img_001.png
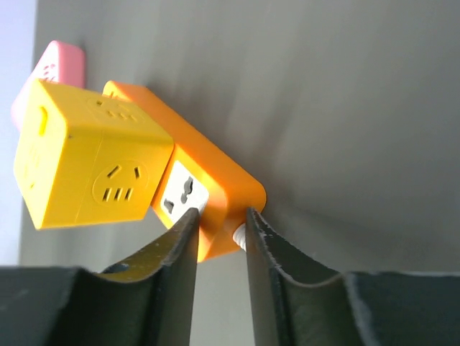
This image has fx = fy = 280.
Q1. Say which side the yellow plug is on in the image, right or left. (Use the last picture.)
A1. Left

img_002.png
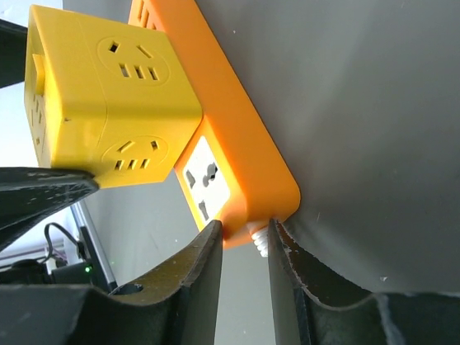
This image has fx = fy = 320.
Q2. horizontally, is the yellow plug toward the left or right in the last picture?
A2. Left

